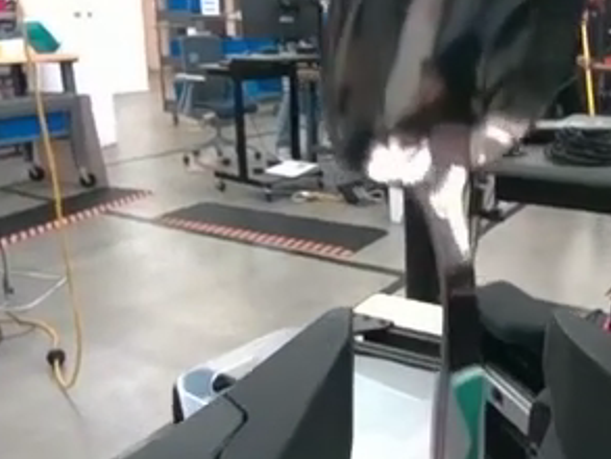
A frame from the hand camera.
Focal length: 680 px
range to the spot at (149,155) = 612.7 cm
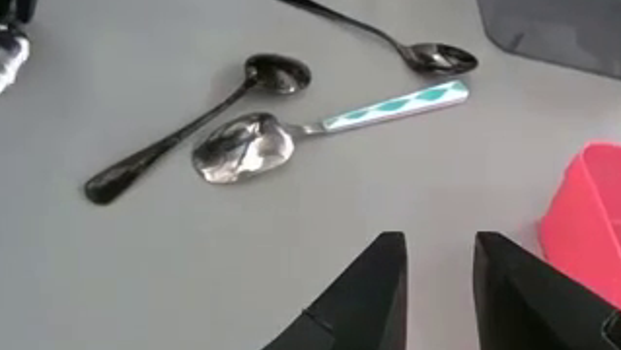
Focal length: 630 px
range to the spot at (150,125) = 37.6 cm
